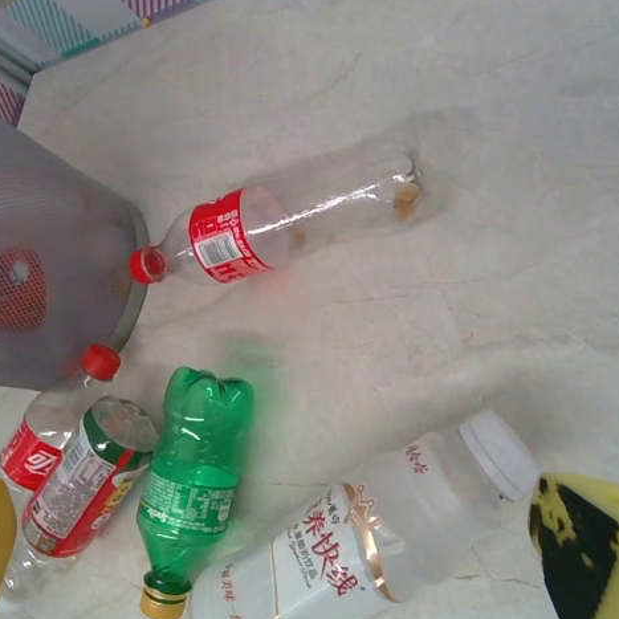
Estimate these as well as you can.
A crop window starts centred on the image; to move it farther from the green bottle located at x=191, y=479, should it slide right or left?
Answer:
right
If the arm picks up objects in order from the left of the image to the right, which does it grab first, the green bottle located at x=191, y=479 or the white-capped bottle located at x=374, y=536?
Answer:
the green bottle
